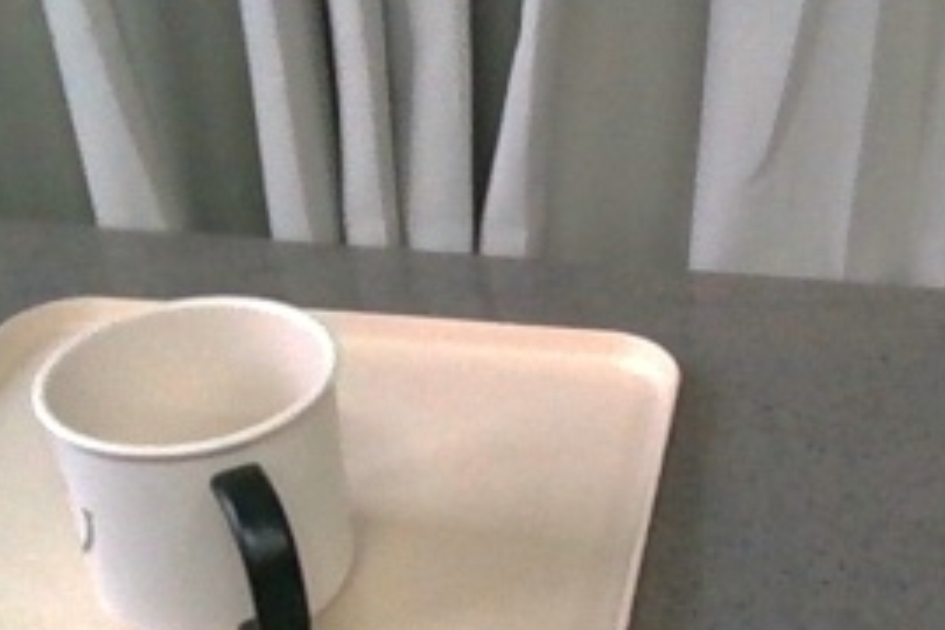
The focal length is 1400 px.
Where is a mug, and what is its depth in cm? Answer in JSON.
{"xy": [190, 414], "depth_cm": 49.6}
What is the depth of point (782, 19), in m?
0.59
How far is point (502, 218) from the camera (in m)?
0.69
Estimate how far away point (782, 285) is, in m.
0.69
